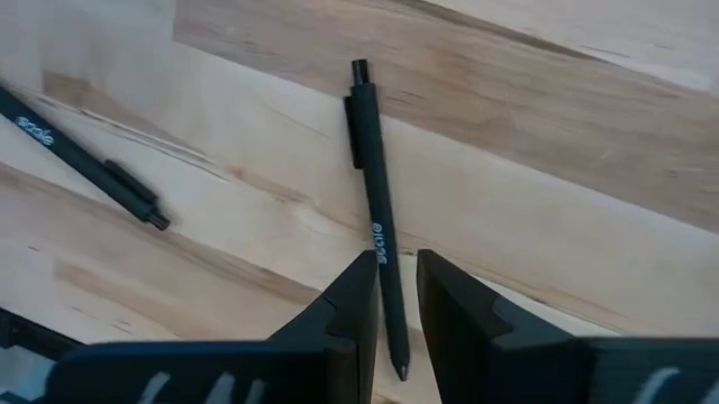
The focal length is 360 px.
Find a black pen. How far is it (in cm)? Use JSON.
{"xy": [376, 213], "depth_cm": 15.6}
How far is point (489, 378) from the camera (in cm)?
5.9
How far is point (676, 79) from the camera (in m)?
0.134
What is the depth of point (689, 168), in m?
0.142
